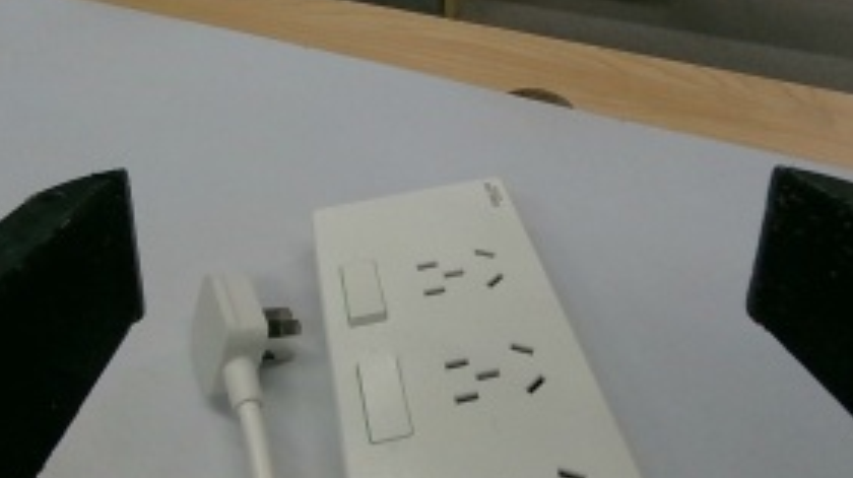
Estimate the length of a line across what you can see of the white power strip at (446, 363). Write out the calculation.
Physical span ≈ 8.3 cm
Edge pixels: (336, 379), (577, 345)
Apparent span = √((577 - 336)² + (379 - 345)²) = 243 px
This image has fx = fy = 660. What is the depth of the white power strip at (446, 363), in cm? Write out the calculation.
Distance from the camera = focal length × physical span / apparent span = 660 × 8.3 / 243 = 22.5 cm
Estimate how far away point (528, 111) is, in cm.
36.6
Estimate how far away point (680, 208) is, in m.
0.303
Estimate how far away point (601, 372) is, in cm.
24.4
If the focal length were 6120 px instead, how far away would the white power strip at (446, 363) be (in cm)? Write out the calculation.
Distance from the camera = focal length × physical span / apparent span = 6120 × 8.3 / 243 = 209.0 cm
